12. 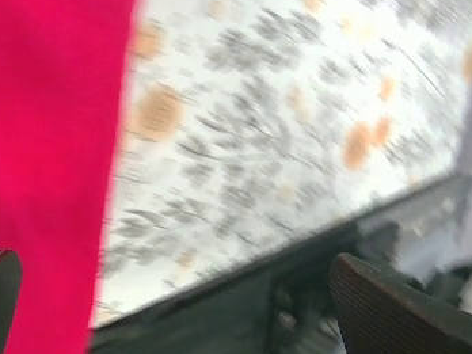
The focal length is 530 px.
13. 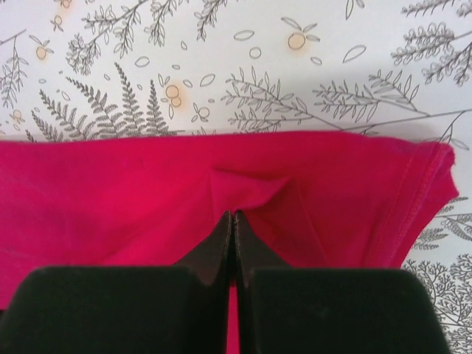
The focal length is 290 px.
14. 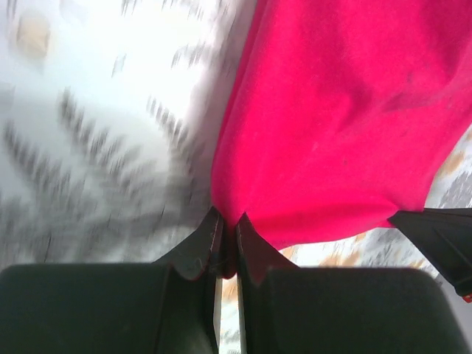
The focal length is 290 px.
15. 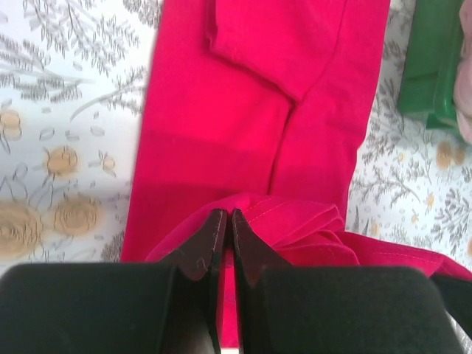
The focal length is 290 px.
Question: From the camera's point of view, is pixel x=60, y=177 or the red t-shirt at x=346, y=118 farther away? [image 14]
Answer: My answer is the red t-shirt at x=346, y=118.

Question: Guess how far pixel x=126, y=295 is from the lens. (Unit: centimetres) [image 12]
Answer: 29.5 cm or so.

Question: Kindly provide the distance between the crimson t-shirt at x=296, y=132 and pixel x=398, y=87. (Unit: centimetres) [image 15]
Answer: About 17.2 cm apart.

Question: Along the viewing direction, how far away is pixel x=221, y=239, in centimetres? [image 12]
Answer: The depth is 34.7 cm.

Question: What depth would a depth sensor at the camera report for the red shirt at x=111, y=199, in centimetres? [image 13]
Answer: Looks like 21.3 cm.

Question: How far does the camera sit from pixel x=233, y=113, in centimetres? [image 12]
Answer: Pixel x=233, y=113 sits about 32.3 cm away.

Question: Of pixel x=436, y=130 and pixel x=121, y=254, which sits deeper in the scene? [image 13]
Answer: Pixel x=121, y=254 is the more distant one.

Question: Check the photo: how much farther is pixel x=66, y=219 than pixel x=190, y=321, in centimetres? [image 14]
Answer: Roughly 5.8 cm farther from the camera.

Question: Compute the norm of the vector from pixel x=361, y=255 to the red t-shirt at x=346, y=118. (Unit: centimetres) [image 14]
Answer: Best guess: 19.9 cm.

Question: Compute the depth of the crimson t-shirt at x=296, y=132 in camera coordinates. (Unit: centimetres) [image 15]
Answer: Its depth is about 26.7 cm.

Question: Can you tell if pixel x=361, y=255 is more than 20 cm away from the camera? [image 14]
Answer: Yes

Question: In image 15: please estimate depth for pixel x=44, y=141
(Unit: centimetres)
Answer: Close to 18.9 cm.

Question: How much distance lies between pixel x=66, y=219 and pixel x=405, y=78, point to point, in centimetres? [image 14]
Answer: 20.0 cm or so.

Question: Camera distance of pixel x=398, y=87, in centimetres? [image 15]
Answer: Close to 34.1 cm.

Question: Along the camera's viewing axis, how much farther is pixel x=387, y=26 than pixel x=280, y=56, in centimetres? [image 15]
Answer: Roughly 8.1 cm farther from the camera.

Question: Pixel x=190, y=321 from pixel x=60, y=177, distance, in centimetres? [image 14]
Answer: The distance is about 8.0 cm.

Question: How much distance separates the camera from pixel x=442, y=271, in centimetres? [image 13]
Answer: It's about 15.6 cm away.

